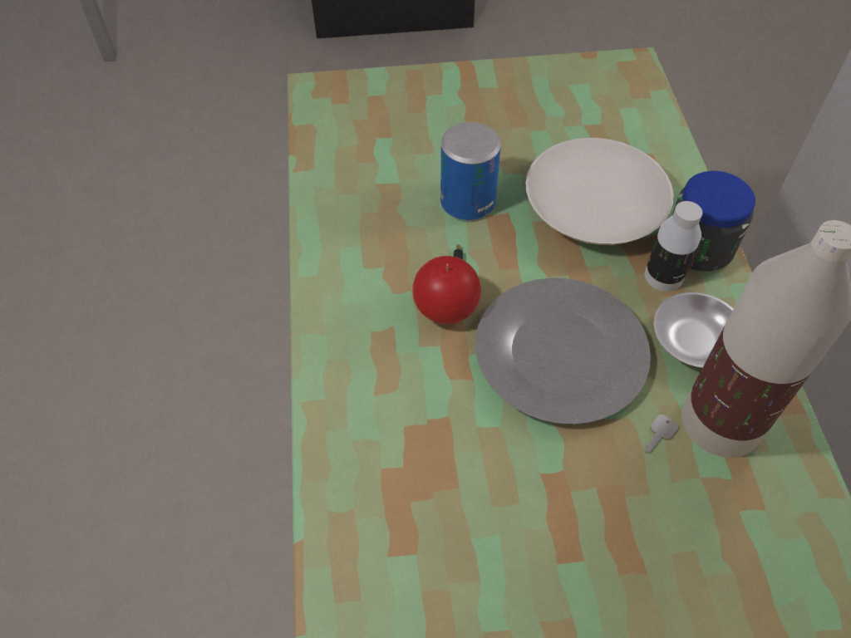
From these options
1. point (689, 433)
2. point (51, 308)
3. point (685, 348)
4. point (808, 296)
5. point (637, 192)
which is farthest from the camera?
point (51, 308)

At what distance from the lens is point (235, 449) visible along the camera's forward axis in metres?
1.770

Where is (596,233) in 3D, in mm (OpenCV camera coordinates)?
(222, -112, 1037)

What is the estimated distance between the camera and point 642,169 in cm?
107.5

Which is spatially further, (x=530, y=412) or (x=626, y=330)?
(x=626, y=330)

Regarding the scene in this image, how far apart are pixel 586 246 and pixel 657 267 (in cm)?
10.4

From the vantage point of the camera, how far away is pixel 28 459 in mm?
1758

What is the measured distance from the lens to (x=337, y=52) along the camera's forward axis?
8.465 feet

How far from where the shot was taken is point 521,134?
45.32 inches

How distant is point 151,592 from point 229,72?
5.324ft

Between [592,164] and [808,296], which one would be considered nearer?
[808,296]

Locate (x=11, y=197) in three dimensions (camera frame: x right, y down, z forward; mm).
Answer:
(-1150, -338, 2218)

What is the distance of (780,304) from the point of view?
66.8 centimetres

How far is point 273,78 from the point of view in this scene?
8.227 feet

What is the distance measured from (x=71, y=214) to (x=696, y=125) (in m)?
1.804

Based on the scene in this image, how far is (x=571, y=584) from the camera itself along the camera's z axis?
0.781 metres

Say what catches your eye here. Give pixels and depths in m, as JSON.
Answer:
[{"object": "key", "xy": [661, 430], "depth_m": 0.873}, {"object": "plate", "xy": [563, 350], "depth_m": 0.932}]

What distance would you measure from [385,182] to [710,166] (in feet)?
4.846
